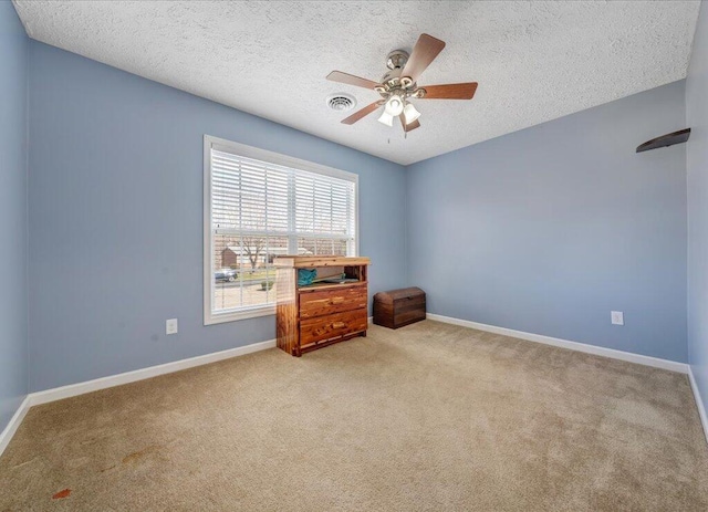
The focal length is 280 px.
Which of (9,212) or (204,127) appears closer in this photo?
(9,212)

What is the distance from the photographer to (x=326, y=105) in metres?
2.73

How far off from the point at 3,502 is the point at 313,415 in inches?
53.2

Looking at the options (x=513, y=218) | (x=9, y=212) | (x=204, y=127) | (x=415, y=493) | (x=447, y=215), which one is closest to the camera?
(x=415, y=493)

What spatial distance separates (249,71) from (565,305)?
12.6ft

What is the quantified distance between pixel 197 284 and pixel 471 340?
3053 mm

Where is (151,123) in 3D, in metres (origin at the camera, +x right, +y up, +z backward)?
(-1.74, 1.13, -2.36)

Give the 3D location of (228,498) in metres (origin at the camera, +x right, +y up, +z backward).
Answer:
(-0.53, -1.03, -1.17)

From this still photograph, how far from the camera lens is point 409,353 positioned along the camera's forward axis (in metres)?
2.87

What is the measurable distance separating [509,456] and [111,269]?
9.71 ft

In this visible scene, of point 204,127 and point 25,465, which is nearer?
point 25,465

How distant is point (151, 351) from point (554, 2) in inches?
148

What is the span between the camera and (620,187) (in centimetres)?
268

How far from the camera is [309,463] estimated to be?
4.49 feet

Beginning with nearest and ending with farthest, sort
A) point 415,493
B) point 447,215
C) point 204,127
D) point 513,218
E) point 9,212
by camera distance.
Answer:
1. point 415,493
2. point 9,212
3. point 204,127
4. point 513,218
5. point 447,215

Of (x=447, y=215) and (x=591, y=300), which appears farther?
(x=447, y=215)

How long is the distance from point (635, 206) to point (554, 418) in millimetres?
2218

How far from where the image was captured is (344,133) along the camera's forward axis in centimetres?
339

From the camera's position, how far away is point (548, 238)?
10.4 ft

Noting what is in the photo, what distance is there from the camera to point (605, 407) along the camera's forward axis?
1863 mm

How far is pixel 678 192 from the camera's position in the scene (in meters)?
2.39

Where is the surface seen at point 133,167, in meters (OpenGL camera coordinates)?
(-1.81, 0.73, -2.26)

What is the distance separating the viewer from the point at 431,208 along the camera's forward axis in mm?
4340
